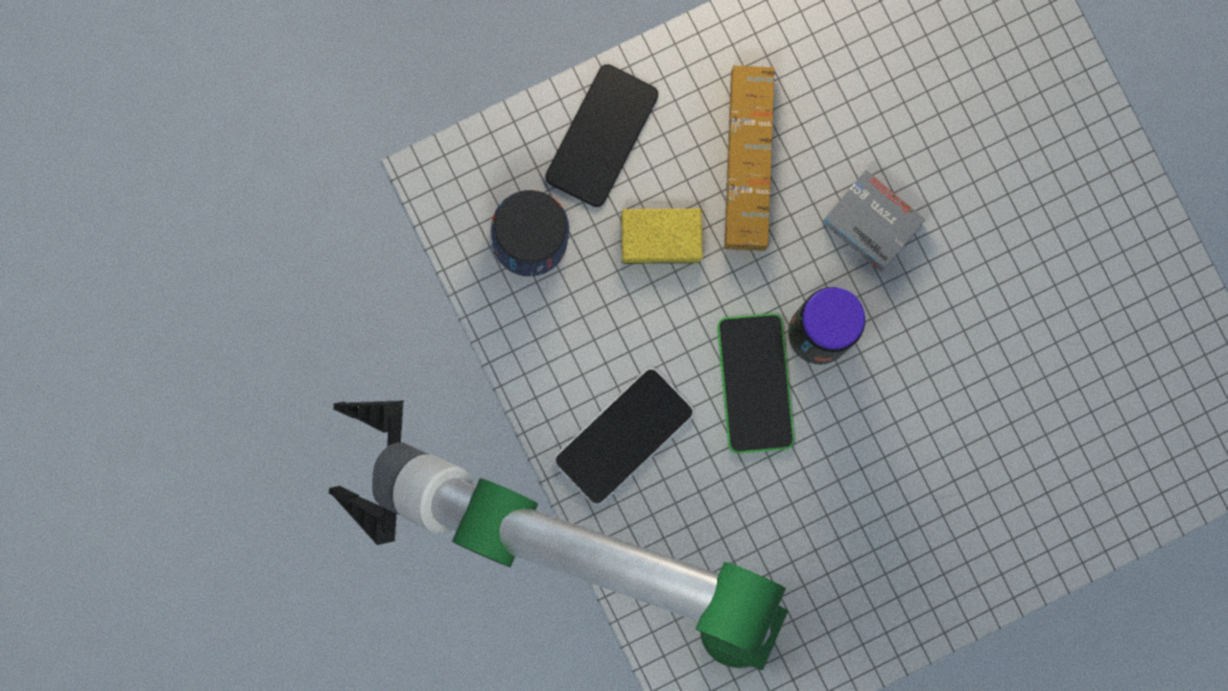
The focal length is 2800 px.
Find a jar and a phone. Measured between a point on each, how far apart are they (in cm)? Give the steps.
Jar: at (826, 325), depth ~ 293.5 cm
Phone: at (755, 383), depth ~ 306.8 cm
Gap across the image ~ 9.2 cm
Depth gap = 306.8 - 293.5 = 13.3 cm
Straight-line distance = sqrt(gap across the image**2 + depth gap**2) = sqrt(9.2**2 + 13.3**2) = 16.2 cm
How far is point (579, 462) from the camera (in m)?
3.05
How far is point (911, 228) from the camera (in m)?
3.07
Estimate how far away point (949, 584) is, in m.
3.06
